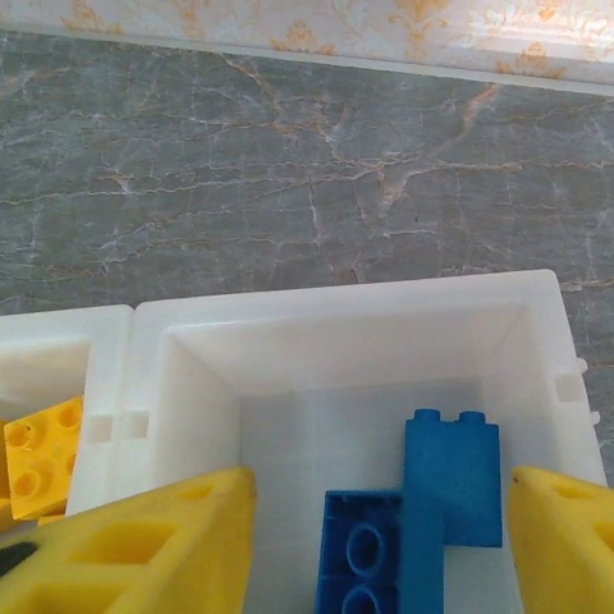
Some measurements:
In standard image coordinates, is the x value of the yellow brick located at (41, 440) greater than half the image width?
no
If I exchange the positions of the yellow brick located at (41, 440) and the blue lego located at (360, 527), which way does the blue lego located at (360, 527) travel in this photo, right or left?
left
